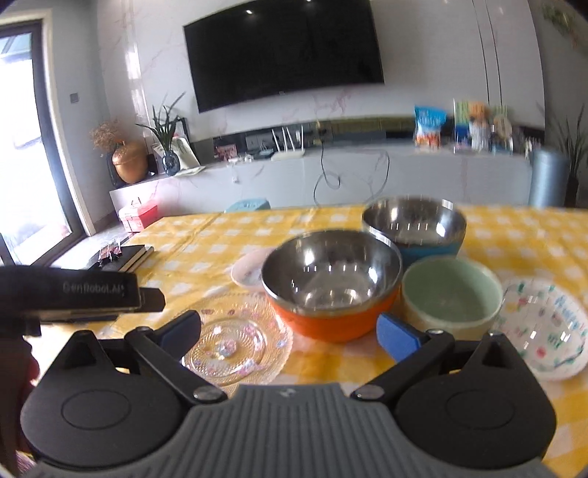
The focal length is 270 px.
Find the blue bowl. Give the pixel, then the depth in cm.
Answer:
[415,224], 32.5 cm

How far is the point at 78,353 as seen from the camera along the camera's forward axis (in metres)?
0.065

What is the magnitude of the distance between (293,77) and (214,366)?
160.1 cm

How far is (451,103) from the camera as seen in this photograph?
4.197 ft

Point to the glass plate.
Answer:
(235,338)

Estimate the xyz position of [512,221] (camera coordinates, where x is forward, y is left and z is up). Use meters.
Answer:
(0.378, -0.403, 0.049)

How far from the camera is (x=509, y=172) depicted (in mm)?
1155

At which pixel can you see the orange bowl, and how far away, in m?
[331, 287], 0.268 m

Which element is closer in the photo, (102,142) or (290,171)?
(290,171)

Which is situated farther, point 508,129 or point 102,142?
point 102,142

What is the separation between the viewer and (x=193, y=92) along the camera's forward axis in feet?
5.392

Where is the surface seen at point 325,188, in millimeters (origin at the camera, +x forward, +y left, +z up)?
(1527, -198, 334)

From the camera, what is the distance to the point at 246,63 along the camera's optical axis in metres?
1.399

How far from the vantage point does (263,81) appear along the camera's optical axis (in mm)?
1440

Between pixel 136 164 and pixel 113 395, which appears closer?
pixel 113 395

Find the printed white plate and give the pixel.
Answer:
(548, 331)

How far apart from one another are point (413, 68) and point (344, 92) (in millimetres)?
460

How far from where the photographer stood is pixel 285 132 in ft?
5.360

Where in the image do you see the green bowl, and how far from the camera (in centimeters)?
[450, 294], 24.1 centimeters

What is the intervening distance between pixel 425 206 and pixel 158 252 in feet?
1.523

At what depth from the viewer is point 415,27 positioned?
1090 millimetres

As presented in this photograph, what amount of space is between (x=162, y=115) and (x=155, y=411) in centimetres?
220.9
